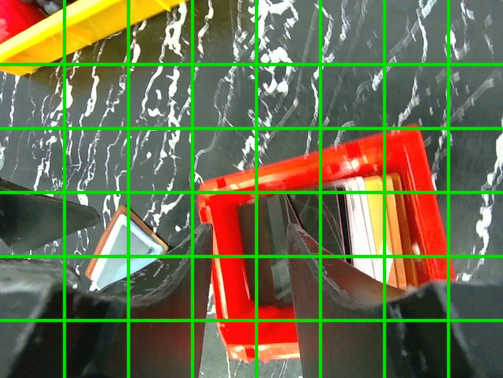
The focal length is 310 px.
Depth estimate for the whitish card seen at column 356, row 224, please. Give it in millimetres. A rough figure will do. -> Approximately 226 mm
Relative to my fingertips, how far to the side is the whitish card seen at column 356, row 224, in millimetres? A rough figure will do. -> Right by 77 mm
